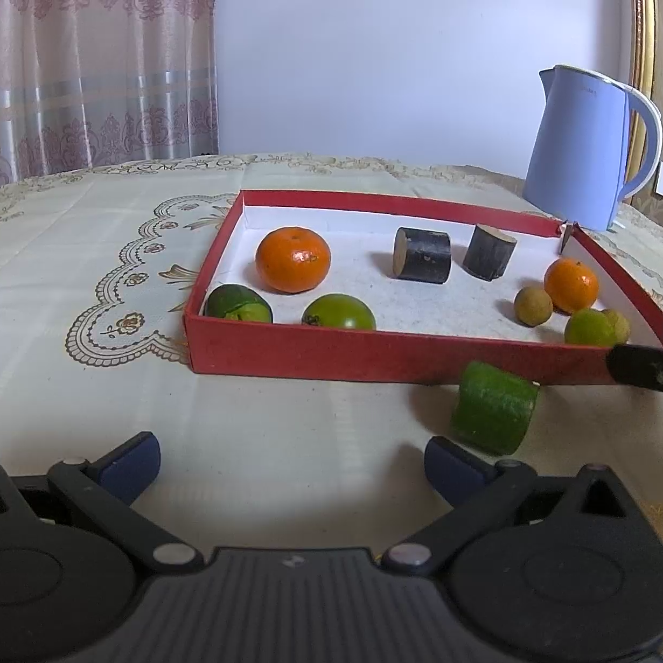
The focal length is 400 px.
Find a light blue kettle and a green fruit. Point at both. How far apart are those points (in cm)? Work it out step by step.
Light blue kettle: at (577, 166), depth ≈ 41.1 cm
Green fruit: at (332, 309), depth ≈ 18.1 cm
Difference across the image ≈ 43.7 cm
Depth difference = 41.1 - 18.1 = 23.0 cm
Distance = √(difference across the image² + depth difference²) = √(43.7² + 23.0²) = 49.4 cm
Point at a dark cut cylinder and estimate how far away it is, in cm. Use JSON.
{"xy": [421, 253], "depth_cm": 24.6}
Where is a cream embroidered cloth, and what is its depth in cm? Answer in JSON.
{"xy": [27, 332], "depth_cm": 21.1}
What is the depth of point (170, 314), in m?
0.230
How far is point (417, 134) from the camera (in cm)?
100.9
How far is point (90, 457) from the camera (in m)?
0.147
